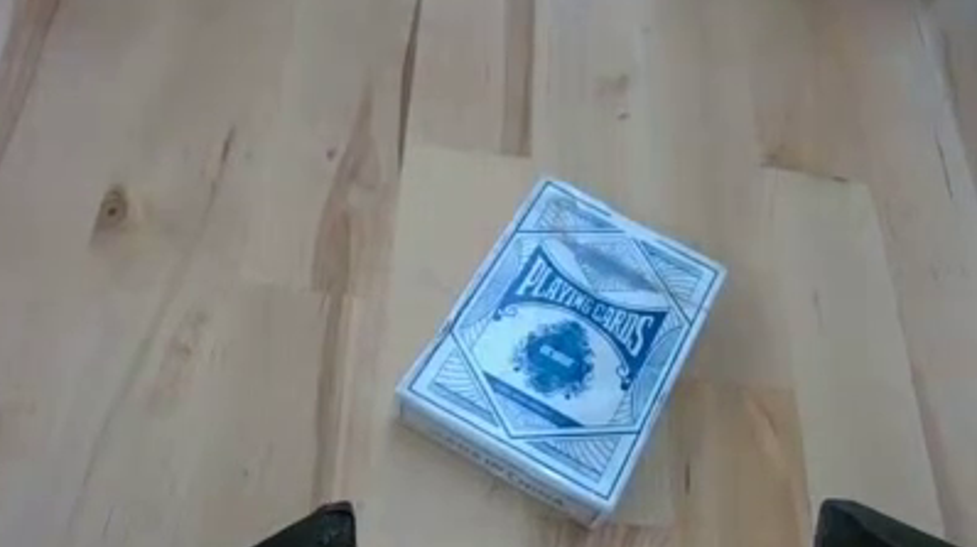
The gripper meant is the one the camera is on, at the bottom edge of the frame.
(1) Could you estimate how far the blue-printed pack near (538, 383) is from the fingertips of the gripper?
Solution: I'd put it at 111 millimetres.
